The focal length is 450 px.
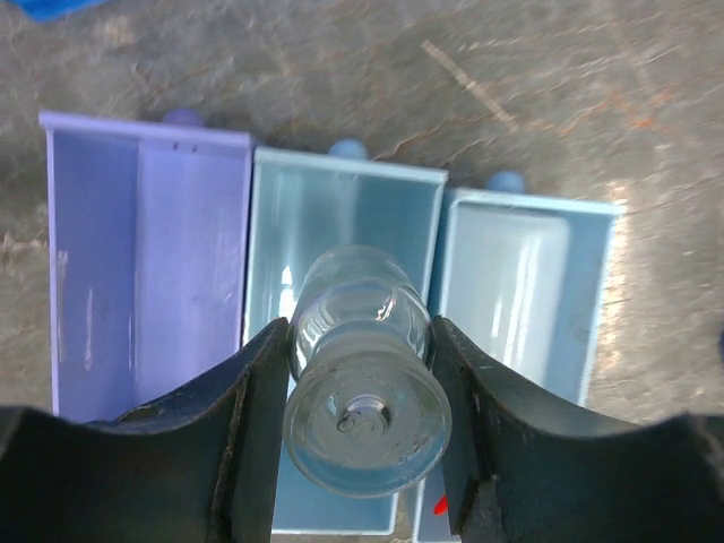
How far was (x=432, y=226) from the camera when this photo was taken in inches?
7.17

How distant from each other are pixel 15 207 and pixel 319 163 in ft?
0.582

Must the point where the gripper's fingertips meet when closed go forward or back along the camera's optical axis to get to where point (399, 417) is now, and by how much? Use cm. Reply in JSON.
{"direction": "back", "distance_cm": 4.6}

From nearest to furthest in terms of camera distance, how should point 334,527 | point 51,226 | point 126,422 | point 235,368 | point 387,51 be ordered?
1. point 126,422
2. point 235,368
3. point 51,226
4. point 334,527
5. point 387,51

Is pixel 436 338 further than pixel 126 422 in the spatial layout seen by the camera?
Yes

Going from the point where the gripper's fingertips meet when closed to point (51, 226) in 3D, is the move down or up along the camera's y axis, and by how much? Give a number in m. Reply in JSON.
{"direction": "up", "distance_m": 0.036}

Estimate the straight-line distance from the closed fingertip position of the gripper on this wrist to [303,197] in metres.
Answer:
0.112

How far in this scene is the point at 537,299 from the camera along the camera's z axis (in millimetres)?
206

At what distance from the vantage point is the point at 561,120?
0.822ft

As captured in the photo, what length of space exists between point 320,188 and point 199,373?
0.126 metres

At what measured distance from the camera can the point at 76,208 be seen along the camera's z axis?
17.6 cm

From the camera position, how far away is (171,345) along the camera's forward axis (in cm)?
24.7

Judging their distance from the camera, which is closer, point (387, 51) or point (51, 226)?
point (51, 226)

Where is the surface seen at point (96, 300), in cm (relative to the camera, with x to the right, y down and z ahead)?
(-12.2, 1.2, 19.8)

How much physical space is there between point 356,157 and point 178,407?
0.481 feet

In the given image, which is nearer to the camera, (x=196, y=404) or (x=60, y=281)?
(x=196, y=404)

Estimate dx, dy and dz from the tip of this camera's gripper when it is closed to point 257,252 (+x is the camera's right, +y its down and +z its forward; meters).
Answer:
(-0.049, -0.028, 0.054)

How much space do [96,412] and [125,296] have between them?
0.058 meters

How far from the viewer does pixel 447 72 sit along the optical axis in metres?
0.239

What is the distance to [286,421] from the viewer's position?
10.2 cm

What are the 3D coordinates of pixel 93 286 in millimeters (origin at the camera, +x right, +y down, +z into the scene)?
(-122, 6, 195)

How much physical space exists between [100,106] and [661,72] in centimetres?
30.8

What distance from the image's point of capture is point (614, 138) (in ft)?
0.839

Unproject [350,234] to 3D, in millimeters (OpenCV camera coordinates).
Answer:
(-10, -21, 244)

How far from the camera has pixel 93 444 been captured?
0.138 feet

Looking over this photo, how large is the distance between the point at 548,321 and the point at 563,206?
0.060 meters

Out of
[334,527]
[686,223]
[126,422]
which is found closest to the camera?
[126,422]
